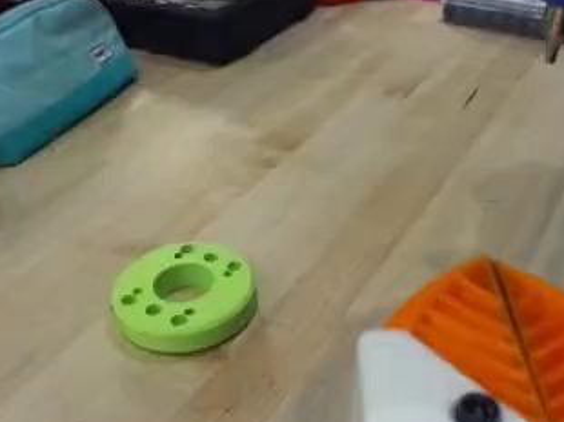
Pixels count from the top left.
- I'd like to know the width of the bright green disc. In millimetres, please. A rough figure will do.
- 88 mm
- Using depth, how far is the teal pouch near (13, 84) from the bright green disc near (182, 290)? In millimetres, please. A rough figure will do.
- 280 mm
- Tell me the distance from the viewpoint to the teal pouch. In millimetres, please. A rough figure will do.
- 571 mm
